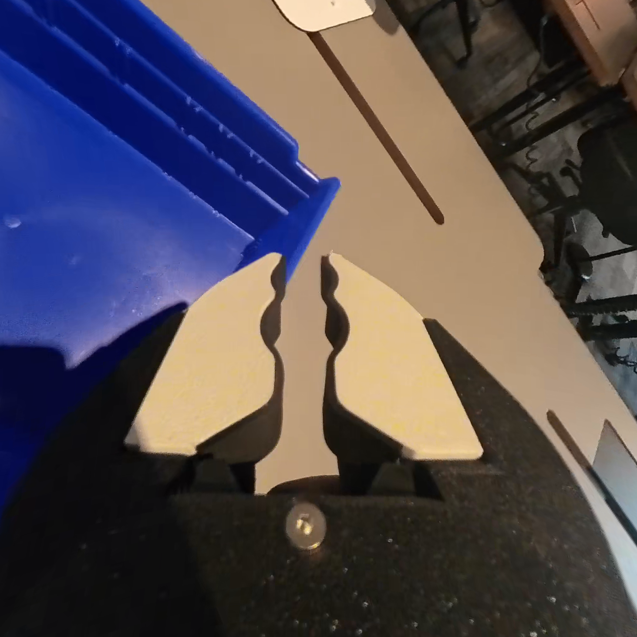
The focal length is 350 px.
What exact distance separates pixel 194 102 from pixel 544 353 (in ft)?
1.791

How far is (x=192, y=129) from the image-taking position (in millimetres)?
210

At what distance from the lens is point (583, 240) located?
2397 millimetres

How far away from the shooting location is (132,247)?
236 mm

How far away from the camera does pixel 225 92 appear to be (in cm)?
18.1

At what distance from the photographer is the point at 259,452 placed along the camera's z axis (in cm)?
7.8

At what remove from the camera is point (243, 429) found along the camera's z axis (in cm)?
7.0

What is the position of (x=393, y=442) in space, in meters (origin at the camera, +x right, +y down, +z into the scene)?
(0.013, 0.022, 0.067)

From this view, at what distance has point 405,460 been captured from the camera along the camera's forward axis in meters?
0.065

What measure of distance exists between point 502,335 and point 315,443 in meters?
0.302

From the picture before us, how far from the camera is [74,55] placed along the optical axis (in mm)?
191

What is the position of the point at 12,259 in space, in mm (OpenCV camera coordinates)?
(-186, -36, 201)

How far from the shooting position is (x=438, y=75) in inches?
73.24

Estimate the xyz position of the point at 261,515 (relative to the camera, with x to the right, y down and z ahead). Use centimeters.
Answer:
(-0.8, 2.7, 5.3)

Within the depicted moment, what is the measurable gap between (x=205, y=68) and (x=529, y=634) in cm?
23.0

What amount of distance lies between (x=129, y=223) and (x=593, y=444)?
0.675m

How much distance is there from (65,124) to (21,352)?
15.4 cm

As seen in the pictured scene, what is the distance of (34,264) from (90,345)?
0.060m
